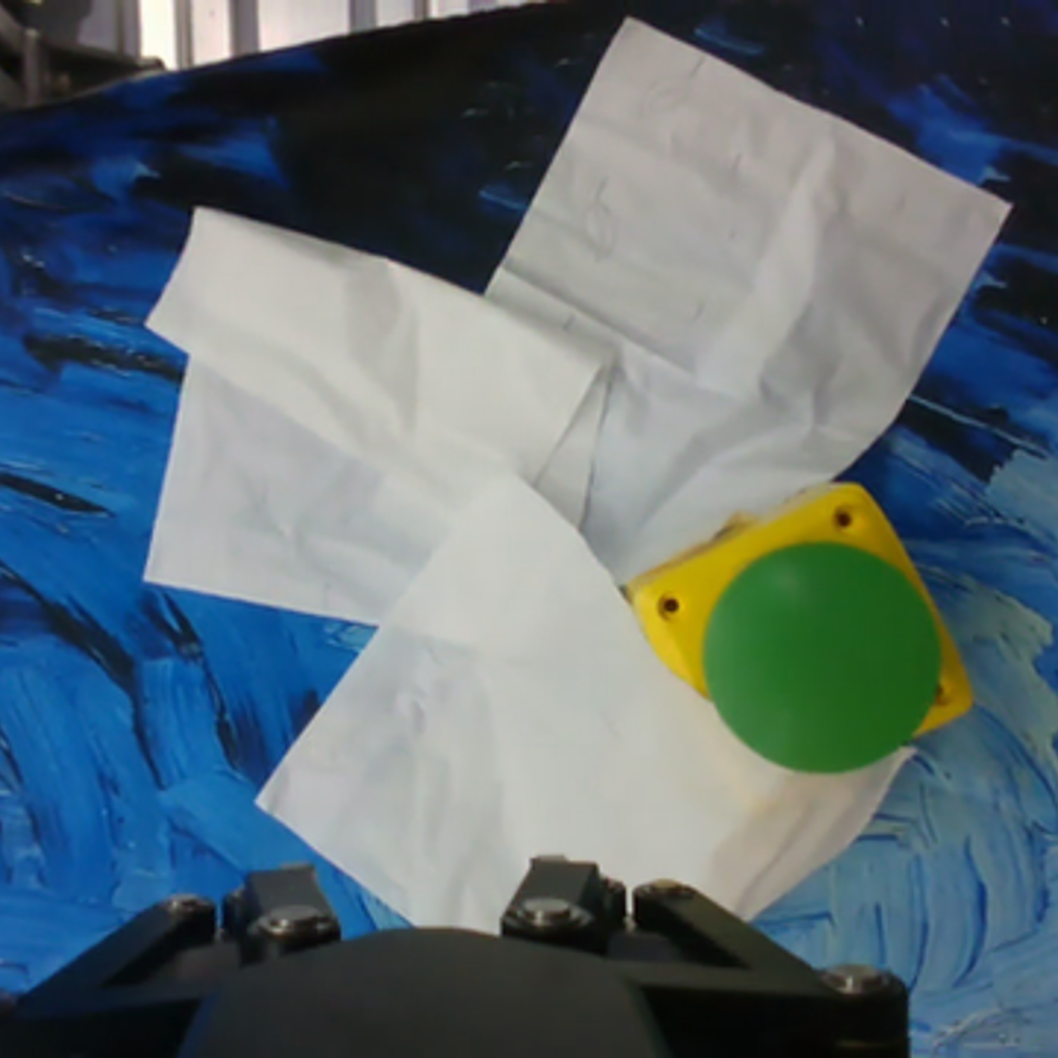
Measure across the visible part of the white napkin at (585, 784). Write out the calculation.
Actual size ≈ 14.6 cm
Opposite edges: (375, 638), (761, 906)
Size in pixels = √((761 - 375)² + (906 - 638)²) = 470 px
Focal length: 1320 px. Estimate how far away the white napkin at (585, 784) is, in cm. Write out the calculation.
Distance = focal length · actual size / size in pixels = 1320 · 14.6 / 470 = 41.0 cm
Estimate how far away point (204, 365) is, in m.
0.438
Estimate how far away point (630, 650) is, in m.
0.416
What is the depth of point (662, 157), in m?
0.432
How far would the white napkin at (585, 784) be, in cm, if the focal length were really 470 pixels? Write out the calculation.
Distance = focal length · actual size / size in pixels = 470 · 14.6 / 470 = 14.6 cm
